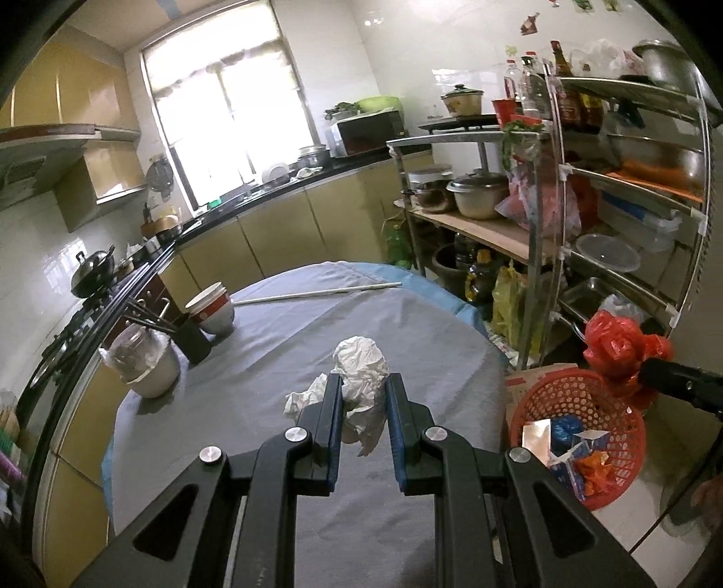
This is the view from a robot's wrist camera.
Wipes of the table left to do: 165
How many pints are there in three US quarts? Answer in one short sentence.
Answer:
There are six US pints in three US quarts.
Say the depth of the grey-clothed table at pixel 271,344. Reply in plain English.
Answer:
The grey-clothed table at pixel 271,344 sits about 22 inches away.
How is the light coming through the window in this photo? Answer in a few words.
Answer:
Very bright and overexposed
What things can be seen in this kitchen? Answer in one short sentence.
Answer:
There is a covered table, crumpled white paper, a dark utensil holder, a red basket, metal shelves, pots, bottles and cabinets.
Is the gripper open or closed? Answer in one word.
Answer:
Open
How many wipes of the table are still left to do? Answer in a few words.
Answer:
165 wipes
